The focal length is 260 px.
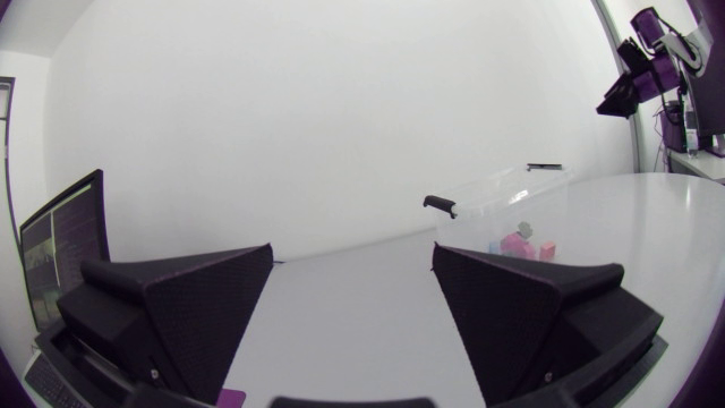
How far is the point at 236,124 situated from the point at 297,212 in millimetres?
365

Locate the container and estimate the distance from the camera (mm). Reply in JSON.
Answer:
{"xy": [499, 198], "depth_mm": 337}

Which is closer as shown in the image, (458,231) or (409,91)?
(458,231)

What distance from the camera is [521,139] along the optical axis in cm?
76.0

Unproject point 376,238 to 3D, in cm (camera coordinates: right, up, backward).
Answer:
(8.0, -17.5, -82.0)

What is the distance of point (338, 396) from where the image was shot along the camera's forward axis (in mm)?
251

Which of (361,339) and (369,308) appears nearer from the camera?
(361,339)

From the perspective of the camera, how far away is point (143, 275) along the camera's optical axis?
4.3 cm

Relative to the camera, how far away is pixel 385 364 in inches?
11.69

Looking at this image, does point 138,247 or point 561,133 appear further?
point 138,247

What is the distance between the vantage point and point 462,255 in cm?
8.0

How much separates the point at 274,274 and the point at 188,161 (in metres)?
0.521

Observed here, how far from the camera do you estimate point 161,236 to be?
0.854 meters

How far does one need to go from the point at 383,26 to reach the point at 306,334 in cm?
87.9

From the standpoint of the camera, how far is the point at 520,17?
0.693 metres

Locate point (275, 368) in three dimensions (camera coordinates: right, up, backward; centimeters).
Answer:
(-12.1, -29.4, -32.1)

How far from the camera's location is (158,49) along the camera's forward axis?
2.485 feet

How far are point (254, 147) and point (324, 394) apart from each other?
73.2cm
